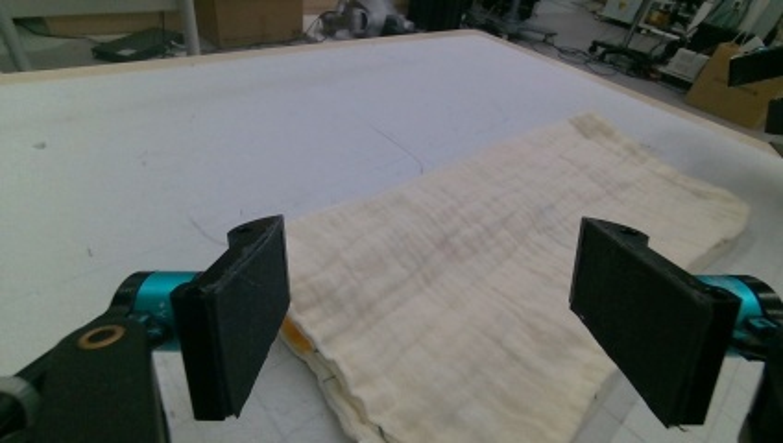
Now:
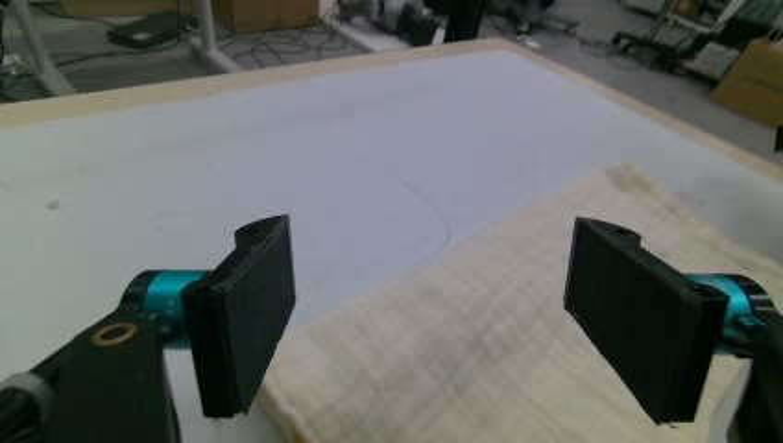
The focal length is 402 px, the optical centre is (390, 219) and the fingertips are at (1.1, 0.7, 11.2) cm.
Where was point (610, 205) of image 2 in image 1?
[573, 147]
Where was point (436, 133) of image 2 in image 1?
[412, 97]
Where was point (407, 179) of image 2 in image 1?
[382, 130]
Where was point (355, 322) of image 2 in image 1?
[328, 218]
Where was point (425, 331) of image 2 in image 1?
[396, 229]
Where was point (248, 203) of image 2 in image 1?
[231, 147]
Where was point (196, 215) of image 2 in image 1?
[181, 155]
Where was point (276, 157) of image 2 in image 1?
[257, 113]
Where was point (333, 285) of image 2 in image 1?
[311, 205]
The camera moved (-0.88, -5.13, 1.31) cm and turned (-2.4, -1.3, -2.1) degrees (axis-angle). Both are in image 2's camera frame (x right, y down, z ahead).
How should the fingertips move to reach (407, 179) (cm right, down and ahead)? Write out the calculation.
In image 1: (382, 130)
Lens distortion: small
Without the rotation = (382, 130) rotated by (2.4, 1.3, 2.1) degrees = (395, 112)
Parallax in y = 112 - 179 = -67 px
Pixels from centre = 112 - 219 = -107 px
Depth = (focal length · move down - pixels from centre · move ahead) / parallax = (402 · (-5.13) - (-107) · 1.31) / (-67) = (-2062.26 - (-140.17)) / (-67) = -1922.09 / (-67) = 28.7 cm
Right of the camera = (x - centre x) · depth / focal length = (407 - 390) · 28.7 / 402 = 1.2 cm
Down from the camera = (y - centre y) · depth / focal length = (179 - 219) · 28.7 / 402 = -2.9 cm
From the fingertips = (right, down, depth) - fingertips = (1.2, -2.9, 28.7) - (1.1, 0.7, 11.2) = (0.1, -3.6, 17.5) cm
Between the fingers? no
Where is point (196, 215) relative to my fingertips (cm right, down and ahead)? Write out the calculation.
In image 1: (181, 155)
Lens distortion: small
Without the rotation = (181, 155) rotated by (2.4, 1.3, 2.1) degrees = (194, 131)
Parallax in y = 131 - 215 = -84 px
Pixels from centre = 131 - 219 = -88 px
Depth = (focal length · move down - pixels from centre · move ahead) / parallax = (402 · (-5.13) - (-88) · 1.31) / (-84) = (-2062.26 - (-115.28)) / (-84) = -1946.98 / (-84) = 23.2 cm
Right of the camera = (x - centre x) · depth / focal length = (196 - 390) · 23.2 / 402 = -11.2 cm
Down from the camera = (y - centre y) · depth / focal length = (215 - 219) · 23.2 / 402 = -0.2 cm
From the fingertips = (right, down, depth) - fingertips = (-11.2, -0.2, 23.2) - (1.1, 0.7, 11.2) = (-12.3, -0.9, 12.0) cm
Between the fingers? no
